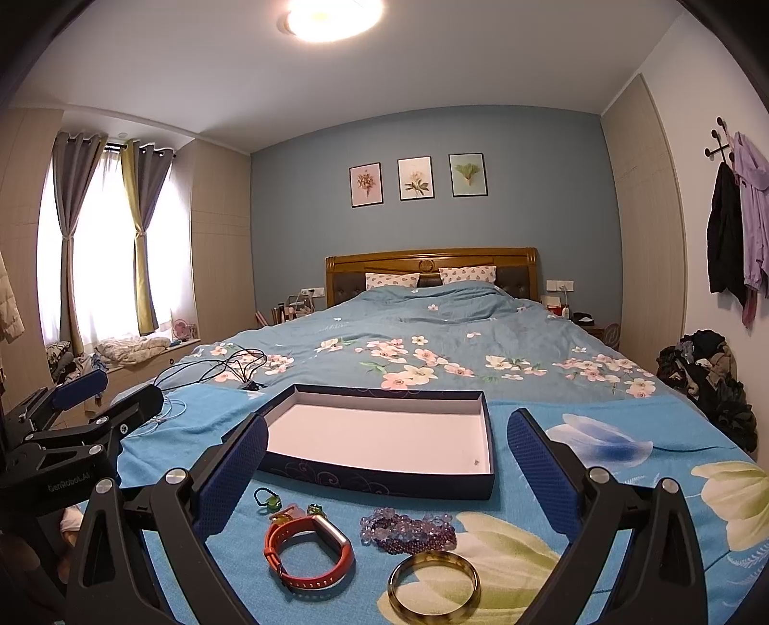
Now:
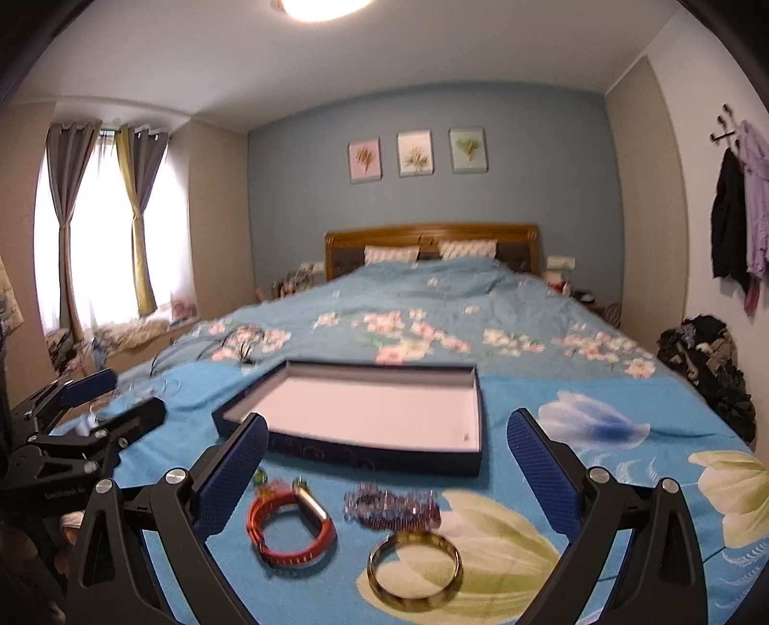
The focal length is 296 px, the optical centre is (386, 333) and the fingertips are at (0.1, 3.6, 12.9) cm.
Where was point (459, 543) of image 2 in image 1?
[475, 563]
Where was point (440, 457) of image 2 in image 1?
[452, 480]
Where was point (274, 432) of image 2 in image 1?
[286, 455]
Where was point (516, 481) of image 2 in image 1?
[526, 502]
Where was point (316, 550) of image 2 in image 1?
[336, 573]
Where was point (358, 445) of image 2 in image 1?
[370, 469]
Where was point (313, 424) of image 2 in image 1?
[324, 450]
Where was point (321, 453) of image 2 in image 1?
[335, 479]
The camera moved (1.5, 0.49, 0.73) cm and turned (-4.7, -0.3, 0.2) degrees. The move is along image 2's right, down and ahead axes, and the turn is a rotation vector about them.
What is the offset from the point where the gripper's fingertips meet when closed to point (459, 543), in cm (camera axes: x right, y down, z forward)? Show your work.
In image 1: (475, 563)
Lens distortion: too large to triangulate
Estimated depth ~ 16.4 cm
Right of the camera ~ 5.1 cm
Down from the camera ~ 14.7 cm
From the fingertips = (right, down, depth) - fingertips = (5.1, 14.7, 16.4) - (0.1, 3.6, 12.9) = (5.0, 11.1, 3.5) cm
Is that point where the fingertips would close? no
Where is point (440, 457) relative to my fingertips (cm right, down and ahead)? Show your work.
In image 1: (452, 480)
Lens distortion: too large to triangulate
Estimated depth ~ 23.5 cm
Right of the camera ~ 4.7 cm
Down from the camera ~ 10.7 cm
From the fingertips = (right, down, depth) - fingertips = (4.7, 10.7, 23.5) - (0.1, 3.6, 12.9) = (4.6, 7.1, 10.6) cm
Is that point where the fingertips would close? no
